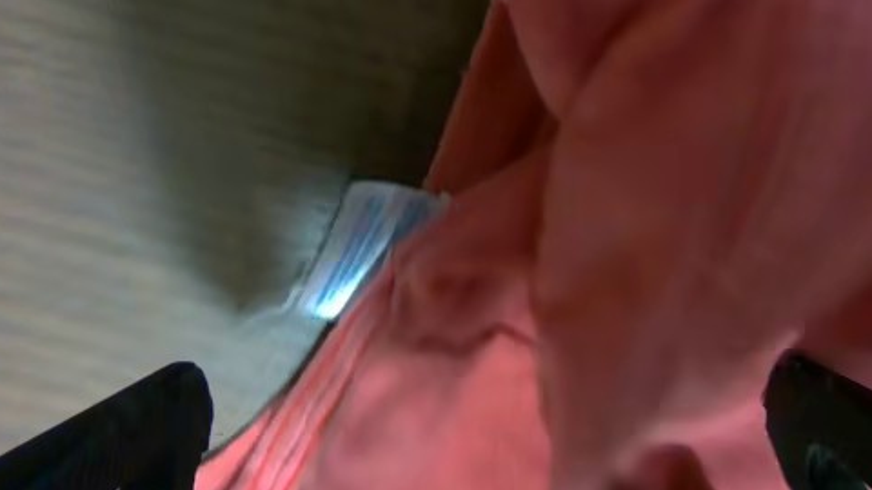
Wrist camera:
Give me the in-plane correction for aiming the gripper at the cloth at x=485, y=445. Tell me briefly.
0.0 cm right and 2.1 cm down, then it's aligned.
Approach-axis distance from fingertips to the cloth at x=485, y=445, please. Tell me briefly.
0.7 cm more.
